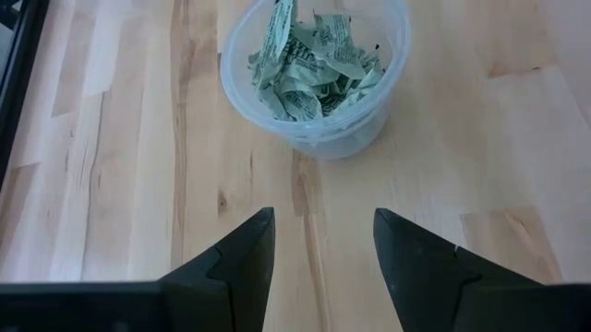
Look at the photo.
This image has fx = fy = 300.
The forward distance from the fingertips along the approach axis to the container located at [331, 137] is 0.064 metres.
